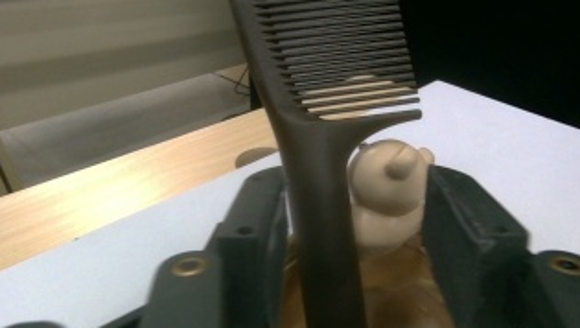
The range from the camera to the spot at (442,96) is 16.4 in.
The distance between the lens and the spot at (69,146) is 59.4 in.
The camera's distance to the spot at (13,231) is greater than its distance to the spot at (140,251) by 1.6 in.
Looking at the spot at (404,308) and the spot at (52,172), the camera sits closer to the spot at (404,308).
